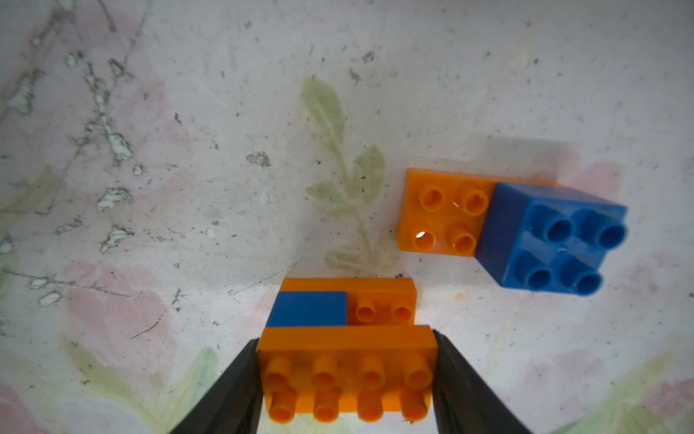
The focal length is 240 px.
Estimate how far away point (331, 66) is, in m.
0.090
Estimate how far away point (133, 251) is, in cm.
11.7
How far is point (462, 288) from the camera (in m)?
0.120
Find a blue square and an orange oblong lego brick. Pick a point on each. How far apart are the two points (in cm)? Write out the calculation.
Blue square: pixel (308, 309), depth ≈ 10.0 cm
Orange oblong lego brick: pixel (347, 379), depth ≈ 8.4 cm
Offset across the image ≈ 2.3 cm
Depth offset = 10.0 - 8.4 = 1.6 cm
Total distance = sqrt(offset across the image^2 + depth offset^2) = sqrt(2.3^2 + 1.6^2) = 2.8 cm
